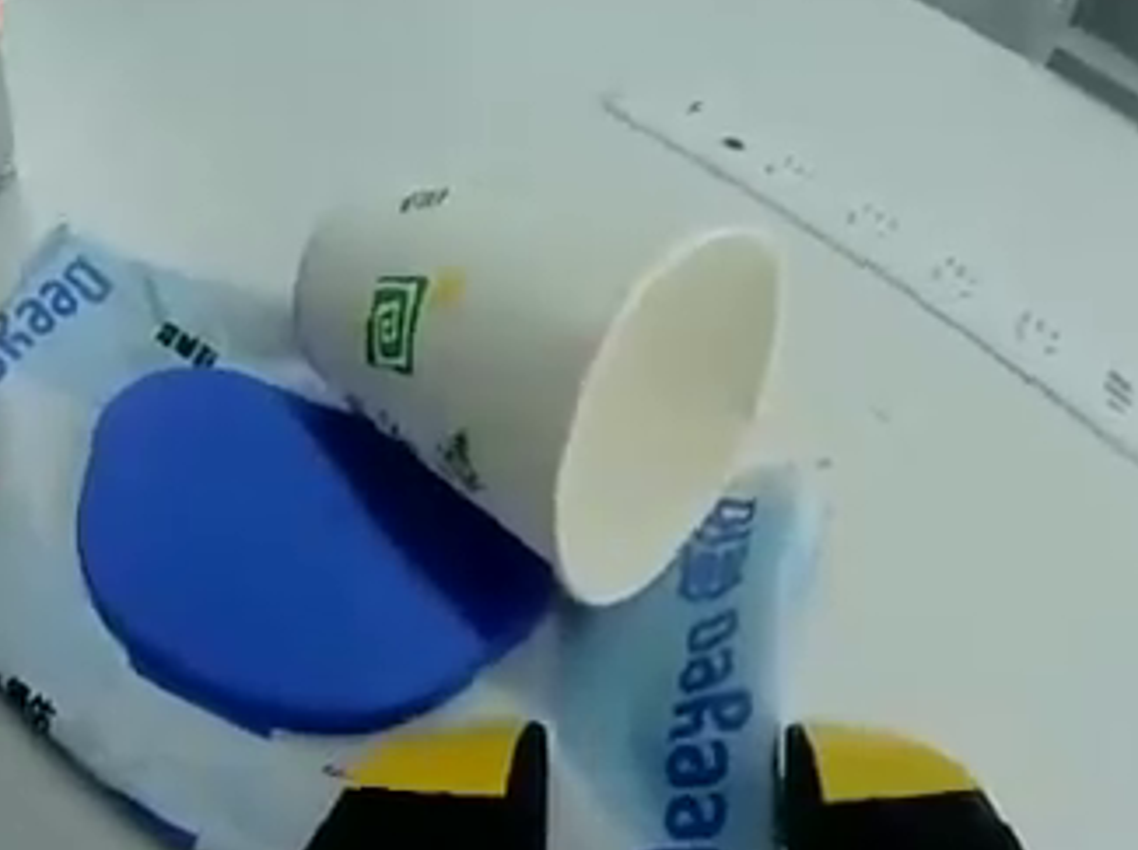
the paper cup @ column 572, row 358 breadth	5.3 centimetres
approx. length of the paper cup @ column 572, row 358	9.1 centimetres
depth of the paper cup @ column 572, row 358	10.4 centimetres
